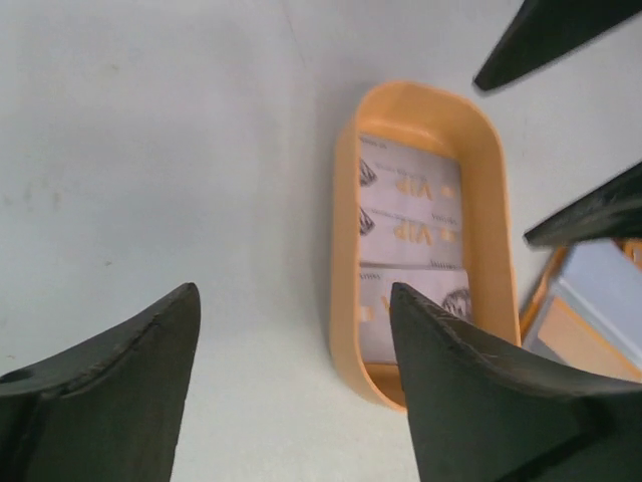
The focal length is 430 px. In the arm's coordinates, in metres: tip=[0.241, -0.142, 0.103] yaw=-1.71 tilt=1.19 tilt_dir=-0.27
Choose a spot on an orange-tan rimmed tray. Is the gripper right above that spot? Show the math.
Orange-tan rimmed tray: at (413, 114)
Where the gripper would land: (243, 322)
Offset right in the picture ~ 0.106 m
Offset up in the picture ~ 0.137 m
Picture right, in the arm's axes = (cos(yaw), sin(yaw)) = (cos(-1.71), sin(-1.71)) = (-0.139, -0.990)
Picture up, in the arm's axes = (-sin(yaw), cos(yaw)) = (0.990, -0.139)
Move = offset right * picture right + offset up * picture up = 0.106 * (-0.139, -0.990) + 0.137 * (0.990, -0.139) = (0.121, -0.124) m
New position = tip + move = (0.241, -0.142) + (0.121, -0.124) = (0.362, -0.266) m
Length of the move = sqrt(0.121**2 + (-0.124)**2) = 0.173 m
Lined up (within 0.02 m)? 0.173 >= 0.02, so no
